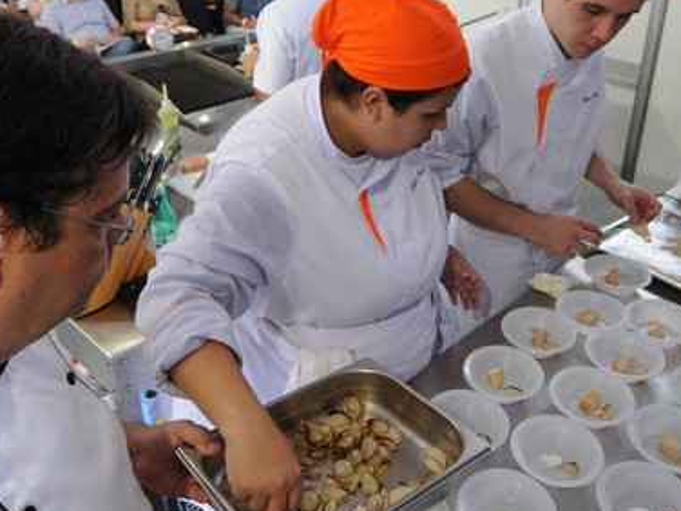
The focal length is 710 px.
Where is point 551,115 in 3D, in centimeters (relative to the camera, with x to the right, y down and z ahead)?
(57, -38, 187)

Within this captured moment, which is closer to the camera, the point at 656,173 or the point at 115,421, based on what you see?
the point at 115,421

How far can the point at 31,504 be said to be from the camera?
2.67 ft

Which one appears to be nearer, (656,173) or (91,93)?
(91,93)

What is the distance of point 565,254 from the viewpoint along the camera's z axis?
1.73 meters

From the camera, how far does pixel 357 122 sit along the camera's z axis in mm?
1250

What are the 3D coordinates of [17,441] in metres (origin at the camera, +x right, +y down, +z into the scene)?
(-0.37, 0.21, 0.83)

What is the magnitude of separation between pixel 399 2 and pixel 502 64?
0.76 meters

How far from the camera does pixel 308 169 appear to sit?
4.21 feet

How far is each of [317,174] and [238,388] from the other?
42cm

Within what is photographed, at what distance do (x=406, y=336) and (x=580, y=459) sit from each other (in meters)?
0.42

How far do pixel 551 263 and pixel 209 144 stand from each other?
140 centimetres

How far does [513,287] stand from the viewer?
6.64 ft

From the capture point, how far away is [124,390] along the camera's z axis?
6.30 feet

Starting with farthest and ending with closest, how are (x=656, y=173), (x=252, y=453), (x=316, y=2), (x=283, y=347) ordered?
(x=656, y=173) > (x=316, y=2) > (x=283, y=347) > (x=252, y=453)

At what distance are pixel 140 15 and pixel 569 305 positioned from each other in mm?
5168

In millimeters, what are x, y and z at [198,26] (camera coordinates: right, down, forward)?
(-1218, -1979, 6140)

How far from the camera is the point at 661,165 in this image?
4.05 metres

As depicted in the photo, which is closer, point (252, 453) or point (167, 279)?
point (252, 453)

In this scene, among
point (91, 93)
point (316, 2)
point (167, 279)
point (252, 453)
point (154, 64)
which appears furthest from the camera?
point (154, 64)

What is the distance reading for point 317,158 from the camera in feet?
4.24

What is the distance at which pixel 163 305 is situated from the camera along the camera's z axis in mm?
1159

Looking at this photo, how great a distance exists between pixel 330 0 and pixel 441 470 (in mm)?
813
